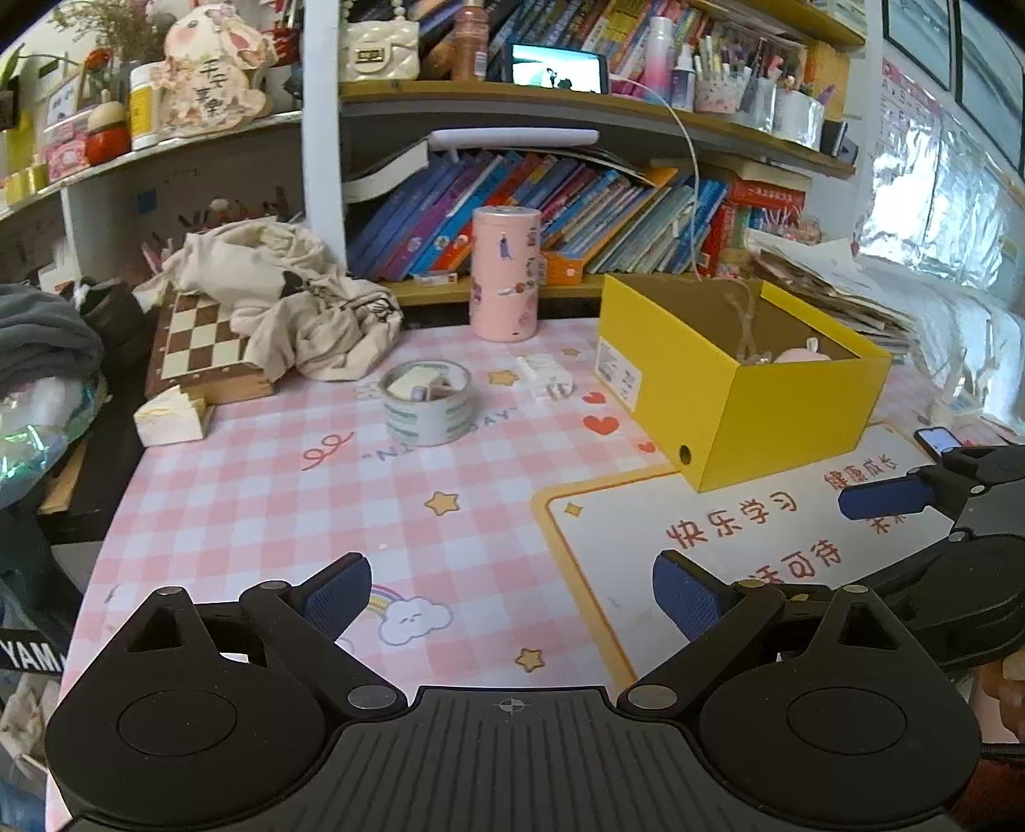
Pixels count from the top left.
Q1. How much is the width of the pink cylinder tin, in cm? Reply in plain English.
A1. 9.0cm or so.

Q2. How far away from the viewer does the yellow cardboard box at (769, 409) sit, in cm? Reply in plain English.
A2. Maybe 34.7cm.

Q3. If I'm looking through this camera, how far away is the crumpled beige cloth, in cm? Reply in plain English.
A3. Somewhere near 47.2cm.

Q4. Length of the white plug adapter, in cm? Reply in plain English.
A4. Roughly 6.3cm.

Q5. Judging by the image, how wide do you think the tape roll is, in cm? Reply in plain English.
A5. Somewhere near 8.3cm.

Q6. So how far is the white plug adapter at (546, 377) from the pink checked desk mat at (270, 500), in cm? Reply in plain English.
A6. I'd say 28.8cm.

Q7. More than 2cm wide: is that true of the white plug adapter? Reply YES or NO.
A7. YES

